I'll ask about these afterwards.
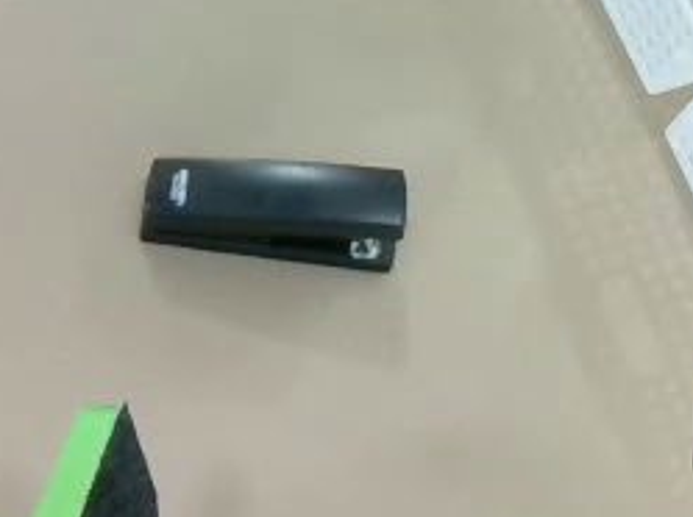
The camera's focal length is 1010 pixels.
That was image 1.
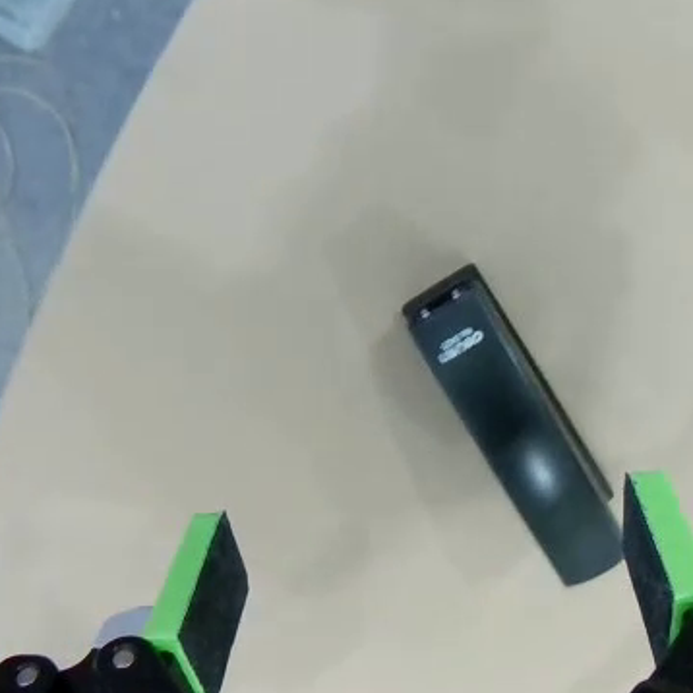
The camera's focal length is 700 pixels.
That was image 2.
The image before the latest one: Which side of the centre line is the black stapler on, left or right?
left
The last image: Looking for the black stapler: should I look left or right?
right
